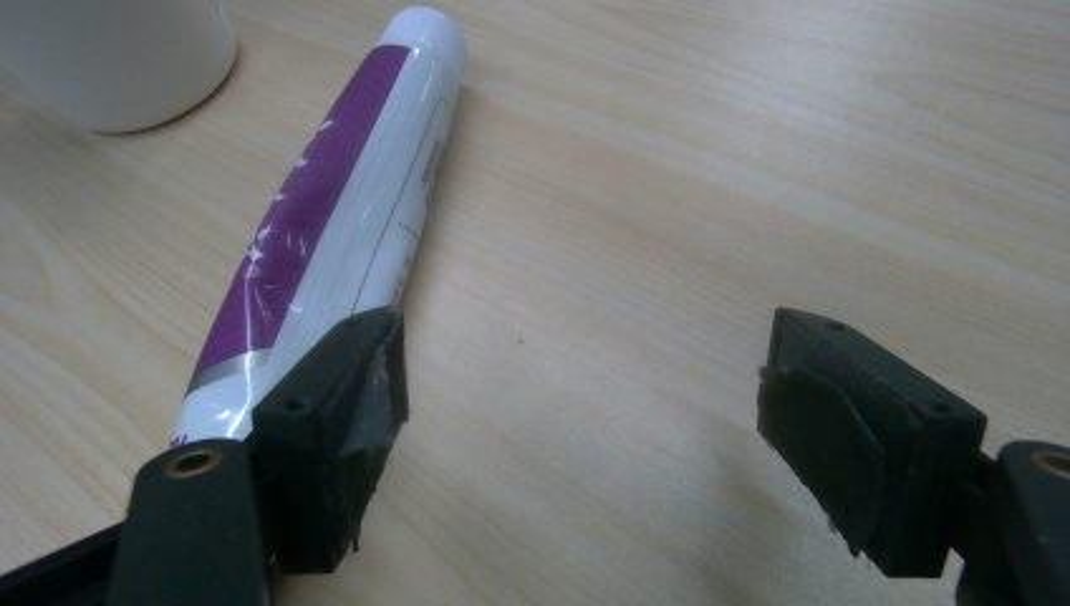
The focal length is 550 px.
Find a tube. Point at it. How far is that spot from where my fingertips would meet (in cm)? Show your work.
Where the fingertips would meet: pixel (577, 345), depth ≈ 11.2 cm
Tube: pixel (331, 246), depth ≈ 12.9 cm
Ahead = object depth - fingertip depth = 12.9 - 11.2 = 1.7 cm
Right of the fingertips ≈ -5.6 cm
Down from the fingertips ≈ -2.2 cm
Straight-line distance = sqrt(ahead^2 + right^2 + down^2) = sqrt(1.7^2 + (-5.6)^2 + (-2.2)^2) = 6.3 cm
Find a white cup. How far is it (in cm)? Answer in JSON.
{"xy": [112, 64], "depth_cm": 17.5}
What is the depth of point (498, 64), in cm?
19.4
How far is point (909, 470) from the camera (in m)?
0.062
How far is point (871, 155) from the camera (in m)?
0.155
